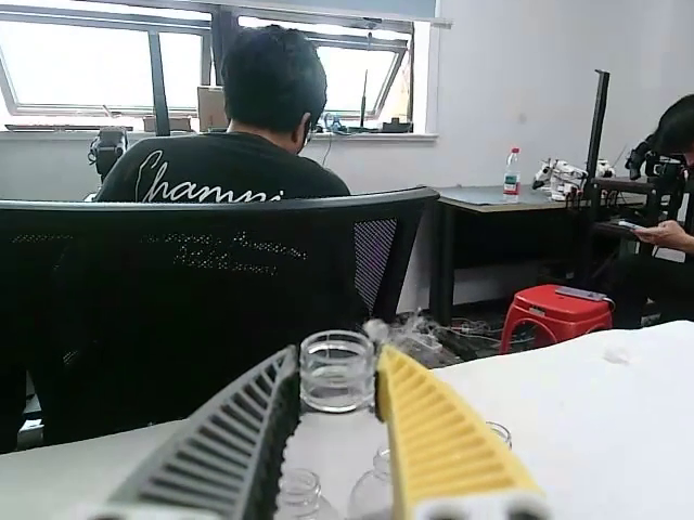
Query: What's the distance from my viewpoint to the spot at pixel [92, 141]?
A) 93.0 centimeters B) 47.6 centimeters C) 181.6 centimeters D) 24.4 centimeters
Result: C
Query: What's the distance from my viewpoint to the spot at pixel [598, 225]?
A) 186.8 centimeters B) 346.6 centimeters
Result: A
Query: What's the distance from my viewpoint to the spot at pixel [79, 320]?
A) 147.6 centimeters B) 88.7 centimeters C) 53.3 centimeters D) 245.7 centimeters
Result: C
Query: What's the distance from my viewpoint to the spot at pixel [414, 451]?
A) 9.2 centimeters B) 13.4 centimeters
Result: A
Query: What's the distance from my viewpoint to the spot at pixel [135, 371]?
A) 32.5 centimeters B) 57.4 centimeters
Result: B
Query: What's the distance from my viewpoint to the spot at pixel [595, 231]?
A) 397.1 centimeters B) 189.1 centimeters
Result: B
